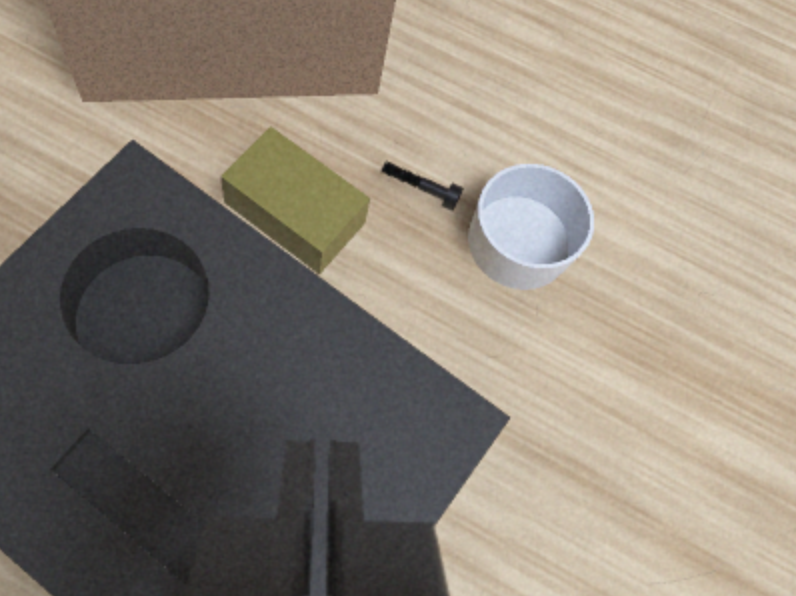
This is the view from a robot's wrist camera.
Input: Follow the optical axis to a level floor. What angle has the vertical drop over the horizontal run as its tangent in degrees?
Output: 67 degrees
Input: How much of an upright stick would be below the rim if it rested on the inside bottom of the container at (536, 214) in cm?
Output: 2.3 centimetres
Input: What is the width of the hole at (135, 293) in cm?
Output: 5.2 centimetres
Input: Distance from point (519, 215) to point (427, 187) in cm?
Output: 4.3 centimetres
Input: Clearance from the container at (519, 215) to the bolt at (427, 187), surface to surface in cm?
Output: 0.9 centimetres
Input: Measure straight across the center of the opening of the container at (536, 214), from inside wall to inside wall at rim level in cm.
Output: 4.4 centimetres
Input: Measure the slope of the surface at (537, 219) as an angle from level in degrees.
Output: 0 degrees
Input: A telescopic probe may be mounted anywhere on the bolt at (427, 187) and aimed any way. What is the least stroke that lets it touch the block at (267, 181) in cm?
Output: 2.2 centimetres
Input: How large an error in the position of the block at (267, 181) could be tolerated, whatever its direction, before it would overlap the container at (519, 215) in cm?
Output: 4.4 centimetres
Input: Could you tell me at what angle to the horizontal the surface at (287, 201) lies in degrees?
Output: 0 degrees
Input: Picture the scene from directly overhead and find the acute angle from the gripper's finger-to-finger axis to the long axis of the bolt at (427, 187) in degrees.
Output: 24 degrees
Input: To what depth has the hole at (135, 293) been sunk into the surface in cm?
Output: 2.4 centimetres
